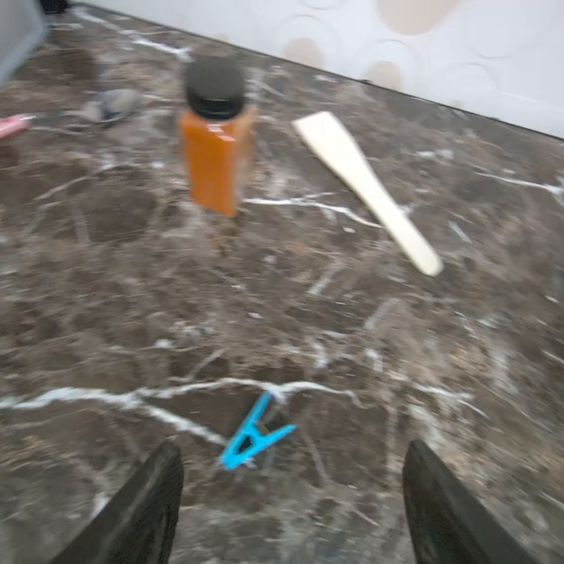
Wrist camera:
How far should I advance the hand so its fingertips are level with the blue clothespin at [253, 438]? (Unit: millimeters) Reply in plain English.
In the gripper's forward direction, the gap from the tips to the blue clothespin at [253, 438] measures 78mm.
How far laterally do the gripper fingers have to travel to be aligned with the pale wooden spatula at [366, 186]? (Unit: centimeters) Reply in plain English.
Lining my fingers up with the pale wooden spatula at [366, 186] takes a sideways move of 7.8cm to the right.
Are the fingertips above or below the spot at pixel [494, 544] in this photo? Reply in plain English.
In the photo, the fingertips are above the spot at pixel [494, 544].
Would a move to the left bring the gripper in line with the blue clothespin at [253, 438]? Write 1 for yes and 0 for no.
1
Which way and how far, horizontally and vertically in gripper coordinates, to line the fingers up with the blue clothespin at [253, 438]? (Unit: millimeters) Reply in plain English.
The in-plane displacement from the gripper axis to the blue clothespin at [253, 438] amounts to 24mm to the left and 91mm down.
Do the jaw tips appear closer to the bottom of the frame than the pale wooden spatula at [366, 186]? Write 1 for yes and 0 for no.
1.
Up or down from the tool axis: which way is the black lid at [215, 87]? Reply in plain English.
In the gripper's frame, pointing straight at the black lid at [215, 87] requires the gripper to move up.
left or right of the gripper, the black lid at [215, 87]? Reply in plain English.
Relative to the gripper, the black lid at [215, 87] is on the left.
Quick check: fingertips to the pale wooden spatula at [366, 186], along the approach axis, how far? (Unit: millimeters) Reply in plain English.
Moving straight along its axis, the tool tip reaches the level of the pale wooden spatula at [366, 186] after 268mm.
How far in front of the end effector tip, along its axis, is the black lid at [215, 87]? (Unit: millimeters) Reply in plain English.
In the pointing direction, the distance still to close between the jaws and the black lid at [215, 87] is 165mm.
